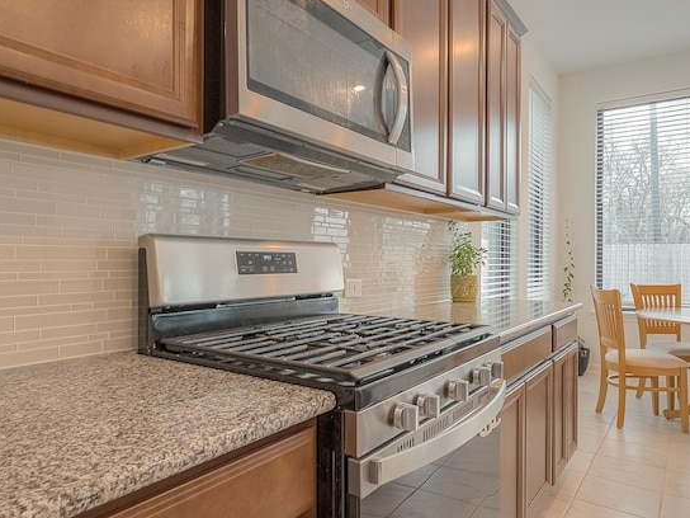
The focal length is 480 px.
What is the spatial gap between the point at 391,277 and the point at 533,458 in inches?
36.6

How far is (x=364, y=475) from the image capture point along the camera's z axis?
0.86m

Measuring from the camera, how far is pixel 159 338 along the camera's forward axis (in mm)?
1170

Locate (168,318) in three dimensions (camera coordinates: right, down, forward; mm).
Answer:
(-448, 149, 1196)

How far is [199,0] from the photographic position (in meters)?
0.99

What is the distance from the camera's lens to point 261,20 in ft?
3.45

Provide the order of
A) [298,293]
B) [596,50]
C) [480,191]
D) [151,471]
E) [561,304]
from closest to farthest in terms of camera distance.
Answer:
[151,471]
[298,293]
[480,191]
[561,304]
[596,50]

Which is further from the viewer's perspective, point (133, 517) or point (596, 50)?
point (596, 50)

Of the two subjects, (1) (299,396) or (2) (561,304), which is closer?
(1) (299,396)

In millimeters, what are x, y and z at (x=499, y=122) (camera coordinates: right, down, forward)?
(787, -698, 2510)

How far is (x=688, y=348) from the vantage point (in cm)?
363

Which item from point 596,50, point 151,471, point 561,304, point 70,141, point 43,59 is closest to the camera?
point 151,471

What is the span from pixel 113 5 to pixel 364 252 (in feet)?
4.54

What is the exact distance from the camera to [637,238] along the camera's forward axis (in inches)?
181

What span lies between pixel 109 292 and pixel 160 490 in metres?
0.70

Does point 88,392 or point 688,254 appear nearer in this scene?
point 88,392

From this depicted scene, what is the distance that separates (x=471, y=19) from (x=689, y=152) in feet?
10.9

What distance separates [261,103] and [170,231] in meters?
0.48

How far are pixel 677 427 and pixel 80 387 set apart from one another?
148 inches

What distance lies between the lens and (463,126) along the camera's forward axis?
6.99 ft

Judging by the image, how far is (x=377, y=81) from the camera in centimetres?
142

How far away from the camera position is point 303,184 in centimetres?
162

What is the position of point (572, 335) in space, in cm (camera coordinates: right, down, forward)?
(118, 40, 257)
